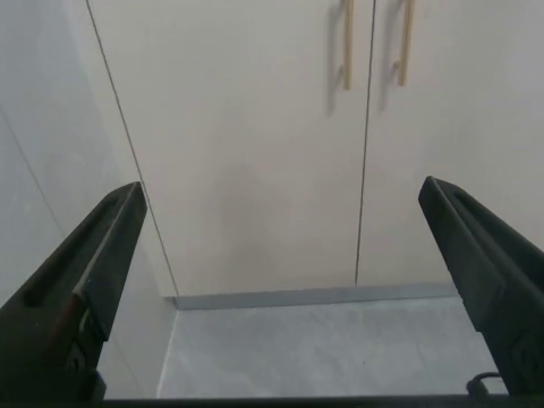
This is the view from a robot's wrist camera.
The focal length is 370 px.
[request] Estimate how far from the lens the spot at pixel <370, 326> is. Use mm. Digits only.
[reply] 829
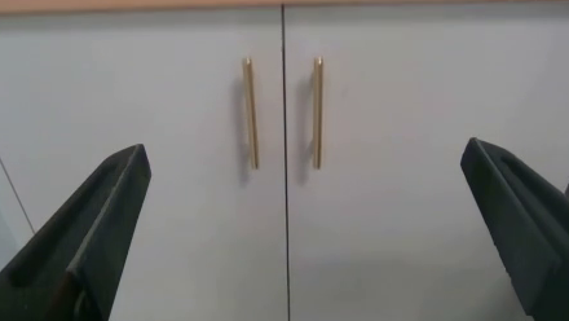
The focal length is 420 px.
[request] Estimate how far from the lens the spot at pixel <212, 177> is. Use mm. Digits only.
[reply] 555
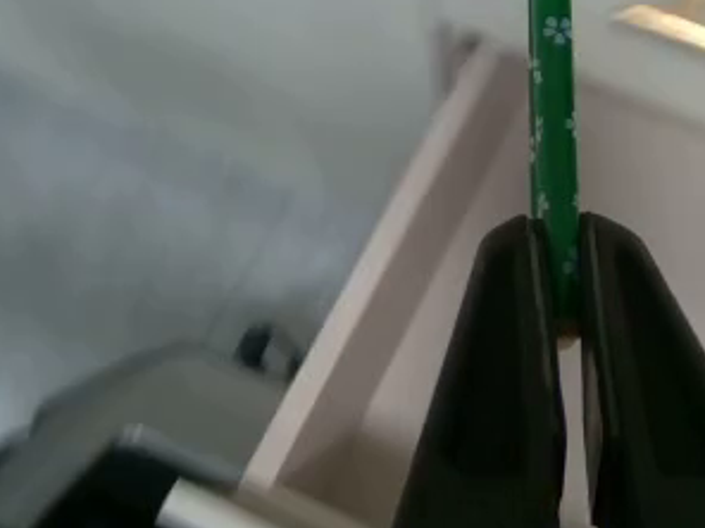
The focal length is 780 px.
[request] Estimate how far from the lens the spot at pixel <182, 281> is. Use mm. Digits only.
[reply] 1064
